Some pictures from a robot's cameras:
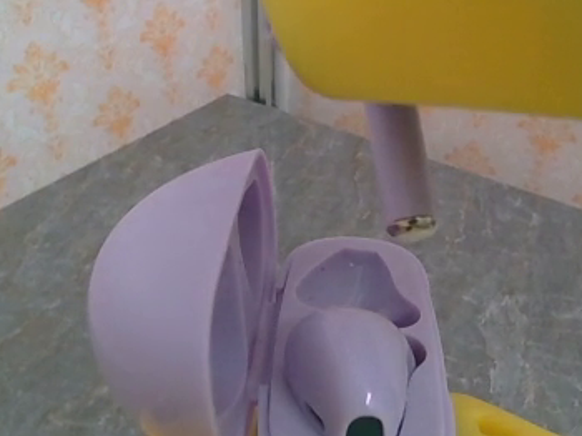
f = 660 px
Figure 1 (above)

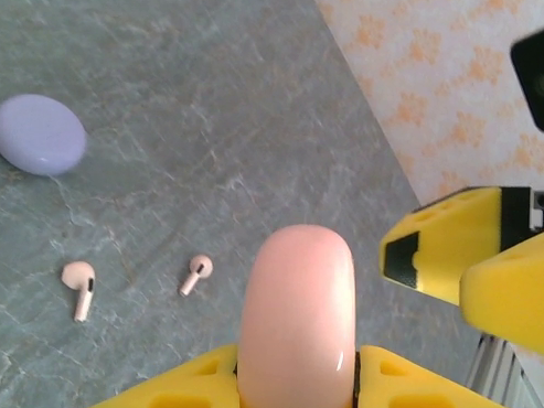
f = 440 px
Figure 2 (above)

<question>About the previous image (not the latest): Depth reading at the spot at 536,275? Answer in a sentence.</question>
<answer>The distance between the camera and the spot at 536,275 comes out to 0.496 meters.</answer>
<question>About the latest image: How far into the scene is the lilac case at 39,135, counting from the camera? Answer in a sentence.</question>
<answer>Seen from the camera, the lilac case at 39,135 lies at a depth of 0.250 meters.</answer>
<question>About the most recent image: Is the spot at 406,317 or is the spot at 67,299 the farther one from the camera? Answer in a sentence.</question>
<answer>Comparing the spot at 67,299 and the spot at 406,317, the more distant object is the spot at 406,317.</answer>
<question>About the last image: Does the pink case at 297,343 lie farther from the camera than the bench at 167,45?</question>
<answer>No</answer>
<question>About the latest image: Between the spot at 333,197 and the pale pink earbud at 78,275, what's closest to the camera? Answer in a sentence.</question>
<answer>Looking at the spot at 333,197 and the pale pink earbud at 78,275, what sits nearer the lens is the pale pink earbud at 78,275.</answer>
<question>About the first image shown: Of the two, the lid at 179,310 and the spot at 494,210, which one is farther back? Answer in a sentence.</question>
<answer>Comparing the spot at 494,210 and the lid at 179,310, the more distant object is the spot at 494,210.</answer>
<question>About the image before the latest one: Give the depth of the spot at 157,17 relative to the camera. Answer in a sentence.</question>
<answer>The distance between the camera and the spot at 157,17 comes out to 0.643 meters.</answer>
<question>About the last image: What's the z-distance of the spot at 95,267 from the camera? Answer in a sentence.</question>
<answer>The spot at 95,267 appears at a camera distance of 0.263 meters.</answer>
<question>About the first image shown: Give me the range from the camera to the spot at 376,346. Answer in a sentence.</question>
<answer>The distance between the camera and the spot at 376,346 comes out to 0.064 meters.</answer>
